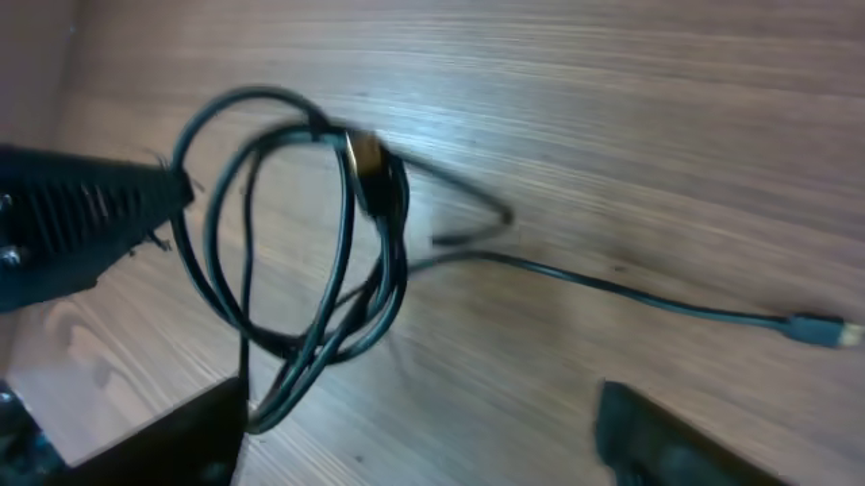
1. Which way is the plug near (818,328) from the fingertips, left or right, and how far? Measure in cm. Round it.
Right: 19 centimeters.
2. How far from the camera would you say the plug near (818,328) is? Measure in cm. Round it.
21 centimeters.
